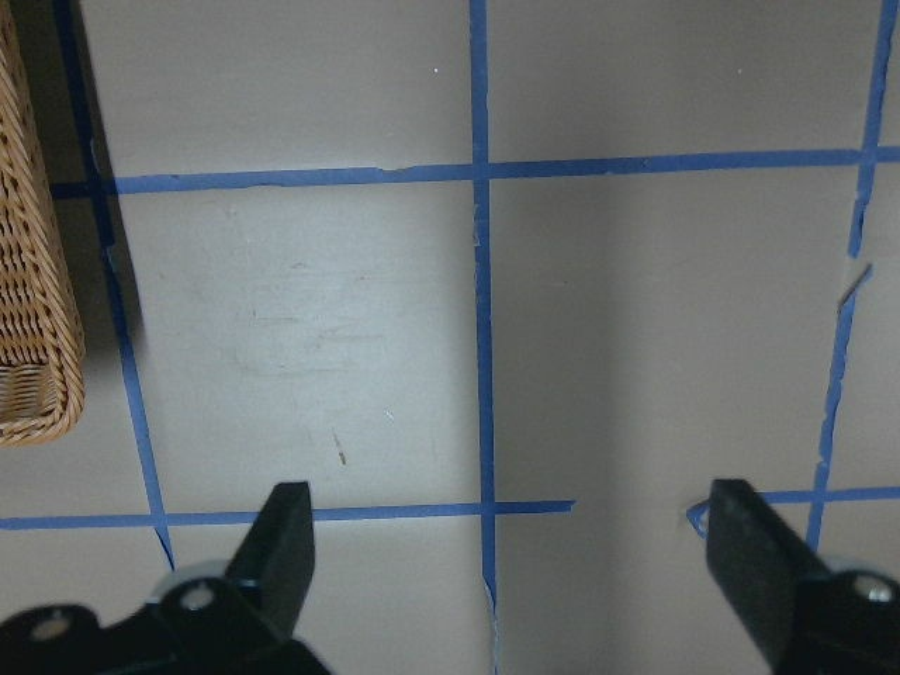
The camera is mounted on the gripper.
Do we move right or left to line up with the brown wicker basket located at [54, 338]?
Answer: left
how far is the brown wicker basket located at [54, 338] in front of gripper along the direction its pointing
Answer: 21.1 centimetres
